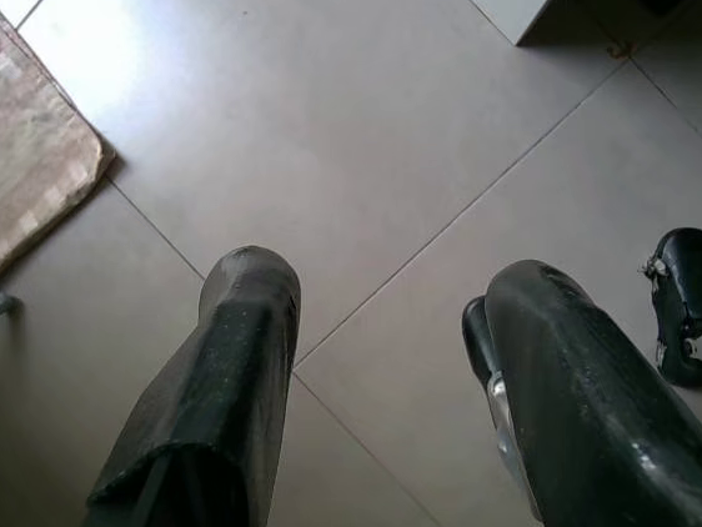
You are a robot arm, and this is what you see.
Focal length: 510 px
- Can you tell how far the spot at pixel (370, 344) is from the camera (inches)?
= 26.8
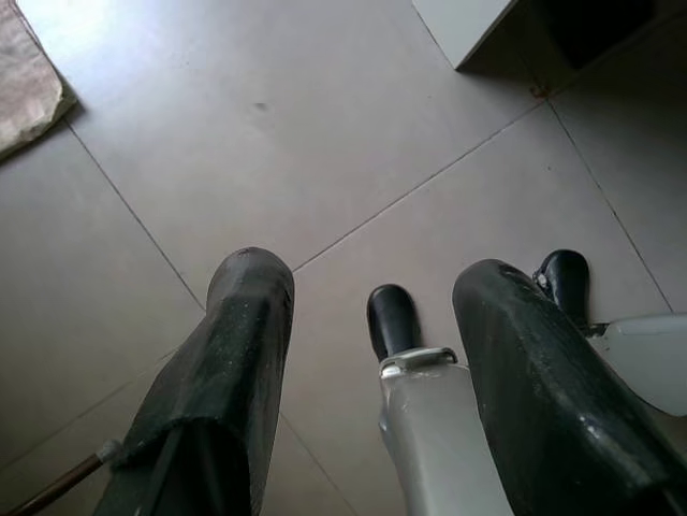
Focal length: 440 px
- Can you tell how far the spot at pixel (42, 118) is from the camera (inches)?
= 24.2
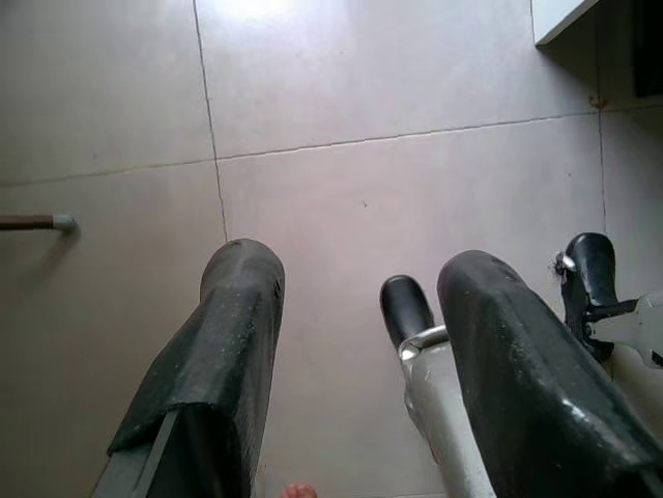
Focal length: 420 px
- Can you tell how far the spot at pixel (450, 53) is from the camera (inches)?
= 24.6
